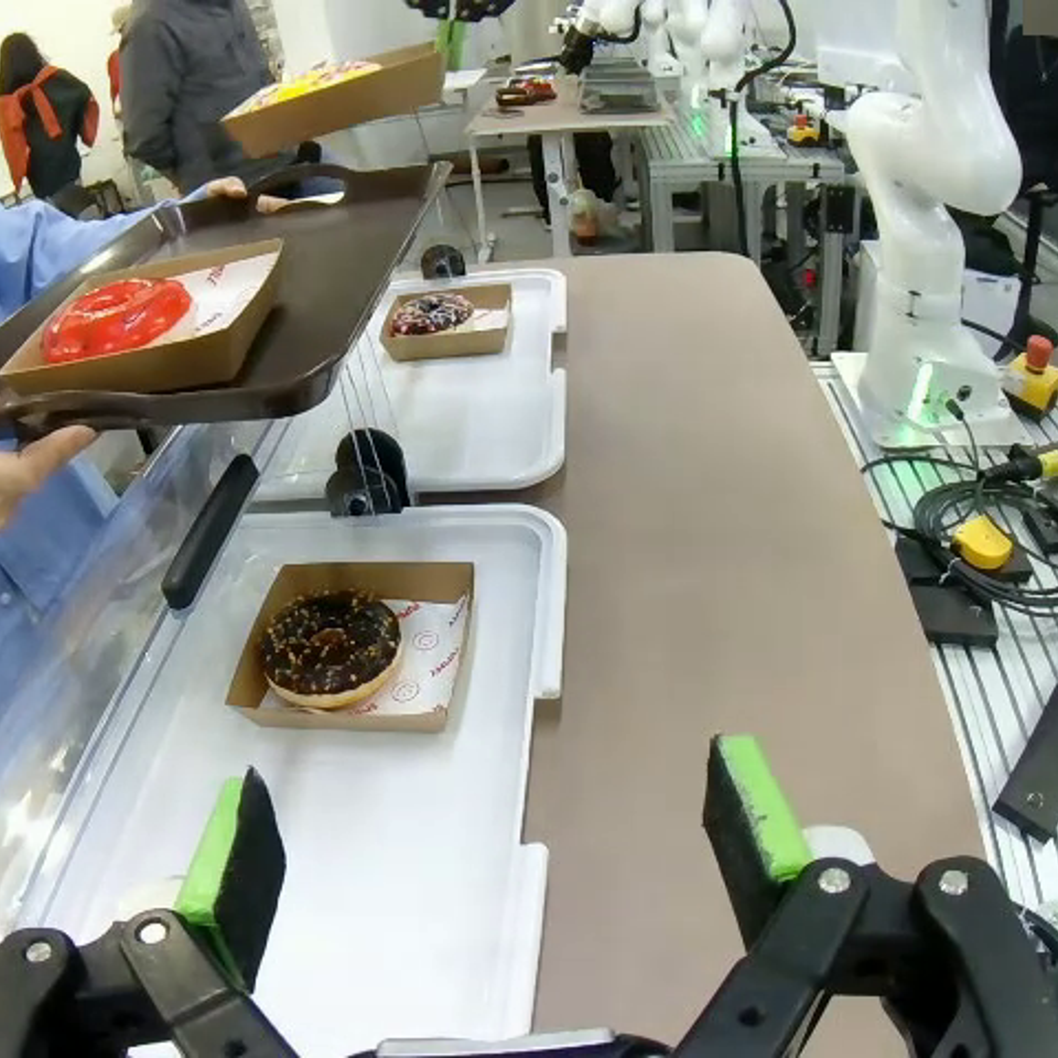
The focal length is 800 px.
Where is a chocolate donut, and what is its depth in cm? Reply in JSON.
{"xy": [333, 644], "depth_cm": 51.2}
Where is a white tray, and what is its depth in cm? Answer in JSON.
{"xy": [406, 935], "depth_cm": 37.2}
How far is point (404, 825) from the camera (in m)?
0.42
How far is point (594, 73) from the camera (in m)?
2.03
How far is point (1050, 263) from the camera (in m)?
2.85
